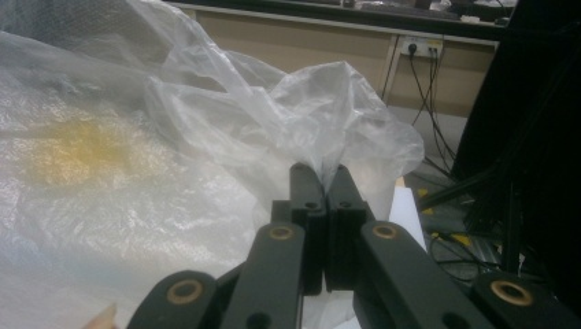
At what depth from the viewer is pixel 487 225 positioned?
3.921ft

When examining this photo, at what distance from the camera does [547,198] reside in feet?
3.29

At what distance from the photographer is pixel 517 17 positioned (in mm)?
912

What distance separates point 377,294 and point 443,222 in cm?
138.9

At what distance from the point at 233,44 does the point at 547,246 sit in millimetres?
1573

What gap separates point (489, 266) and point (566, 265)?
0.708 feet

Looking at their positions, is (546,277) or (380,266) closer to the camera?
(380,266)

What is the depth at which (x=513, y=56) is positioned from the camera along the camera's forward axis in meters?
0.97

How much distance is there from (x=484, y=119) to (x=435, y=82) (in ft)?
1.21

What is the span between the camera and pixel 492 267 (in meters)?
1.10

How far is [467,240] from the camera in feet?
3.96

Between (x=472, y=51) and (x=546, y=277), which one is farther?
(x=472, y=51)

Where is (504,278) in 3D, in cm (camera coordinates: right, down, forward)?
(4.2, 2.2, 5.7)

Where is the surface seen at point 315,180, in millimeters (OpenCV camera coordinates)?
(9, 6, 109)

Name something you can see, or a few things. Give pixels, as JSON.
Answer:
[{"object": "plastic bag", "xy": [322, 117]}]

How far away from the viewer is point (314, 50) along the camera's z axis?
1.48 meters

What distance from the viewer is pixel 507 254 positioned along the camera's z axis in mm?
1052

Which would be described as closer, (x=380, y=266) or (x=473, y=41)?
(x=380, y=266)
